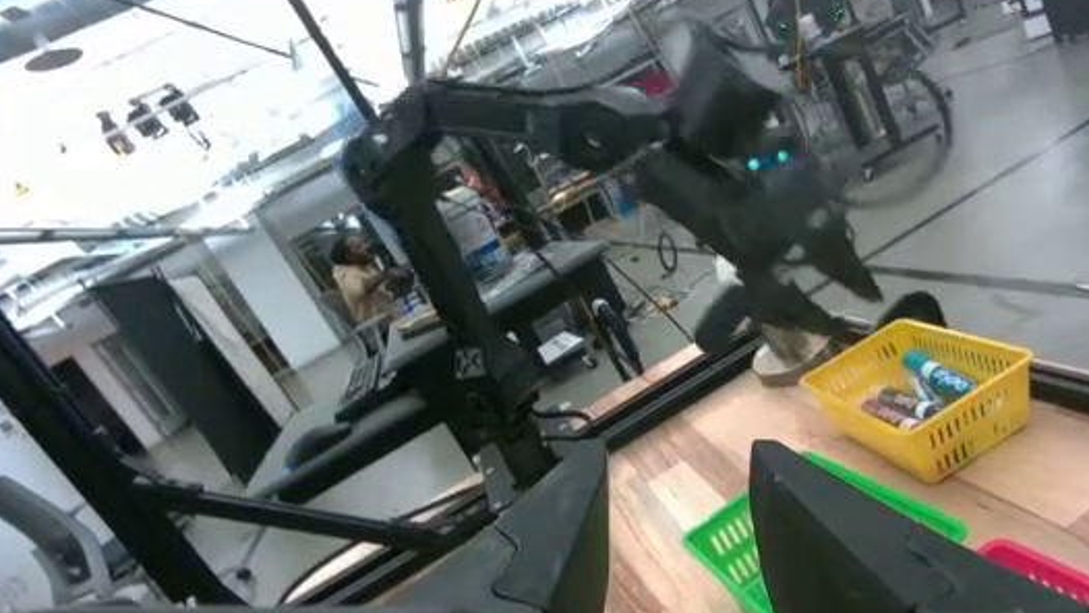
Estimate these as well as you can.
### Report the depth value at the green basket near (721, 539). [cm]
46.7 centimetres

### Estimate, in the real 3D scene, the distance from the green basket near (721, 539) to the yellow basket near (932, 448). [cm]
15.8 centimetres

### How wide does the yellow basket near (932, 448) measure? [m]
0.123 metres

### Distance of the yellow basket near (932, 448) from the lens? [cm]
45.7 centimetres

